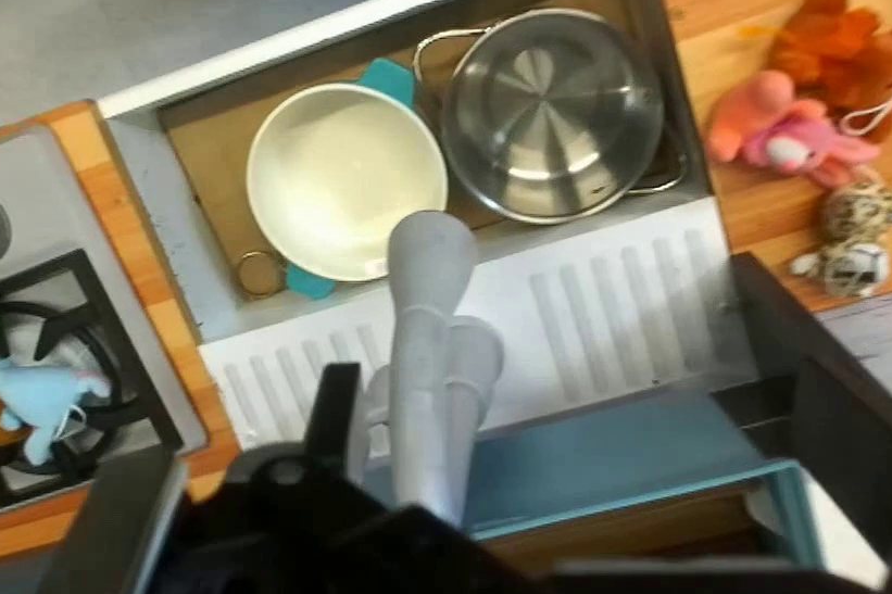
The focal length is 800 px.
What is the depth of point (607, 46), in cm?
46.3
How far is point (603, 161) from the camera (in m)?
0.503
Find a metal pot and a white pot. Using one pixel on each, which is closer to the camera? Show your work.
Metal pot: pixel (554, 116), depth ~ 49.8 cm
White pot: pixel (343, 181), depth ~ 55.2 cm
Comparison: 49.8 < 55.2
Answer: metal pot
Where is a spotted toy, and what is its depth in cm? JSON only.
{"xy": [854, 234], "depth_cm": 40.7}
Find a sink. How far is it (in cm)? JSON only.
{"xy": [377, 17], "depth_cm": 45.5}
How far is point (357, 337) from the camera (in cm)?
49.5
